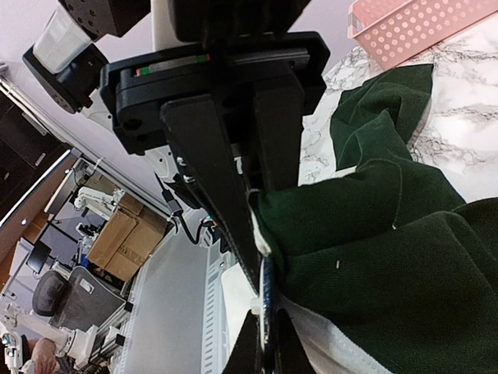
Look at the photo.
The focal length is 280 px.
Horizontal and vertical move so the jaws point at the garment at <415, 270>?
Right 0.059 m, up 0.012 m.
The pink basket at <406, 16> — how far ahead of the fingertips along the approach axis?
0.323 m.
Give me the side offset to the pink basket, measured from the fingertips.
Right 0.203 m.
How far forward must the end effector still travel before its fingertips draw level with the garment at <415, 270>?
0.009 m.
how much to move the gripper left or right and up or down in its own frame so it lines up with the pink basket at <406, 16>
Right 0.203 m, up 0.160 m.
